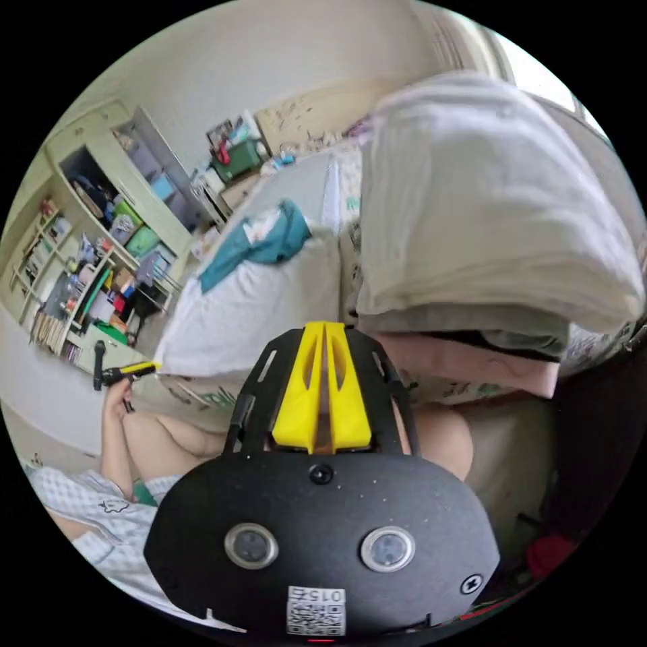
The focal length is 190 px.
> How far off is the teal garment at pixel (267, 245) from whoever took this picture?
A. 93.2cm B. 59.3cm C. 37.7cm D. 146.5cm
B
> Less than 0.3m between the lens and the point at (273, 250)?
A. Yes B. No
B
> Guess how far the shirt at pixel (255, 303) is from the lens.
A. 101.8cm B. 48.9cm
B
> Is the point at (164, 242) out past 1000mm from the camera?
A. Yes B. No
A
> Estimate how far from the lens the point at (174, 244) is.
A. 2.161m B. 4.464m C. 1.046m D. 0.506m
A
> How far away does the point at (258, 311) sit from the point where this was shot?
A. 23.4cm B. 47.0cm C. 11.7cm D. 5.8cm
B
